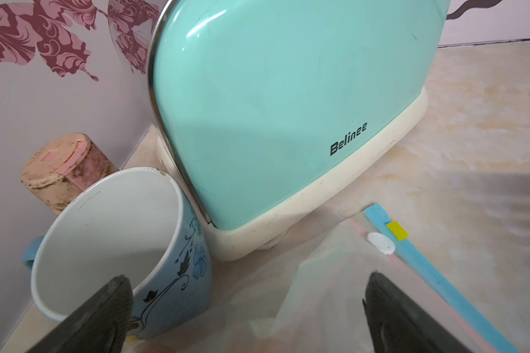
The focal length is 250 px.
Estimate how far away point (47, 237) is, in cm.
13.1
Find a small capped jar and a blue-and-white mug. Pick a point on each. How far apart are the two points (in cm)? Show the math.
Small capped jar: pixel (65, 169), depth: about 15.5 cm
Blue-and-white mug: pixel (118, 244), depth: about 15.6 cm
Gap across the image: about 5.6 cm
Depth gap = 15.6 - 15.5 = 0.1 cm
Total distance = sqrt(gap across the image^2 + depth gap^2) = sqrt(5.6^2 + 0.1^2) = 5.6 cm
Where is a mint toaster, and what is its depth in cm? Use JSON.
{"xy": [289, 93], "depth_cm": 14.1}
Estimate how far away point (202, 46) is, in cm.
10.8
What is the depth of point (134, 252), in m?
0.16
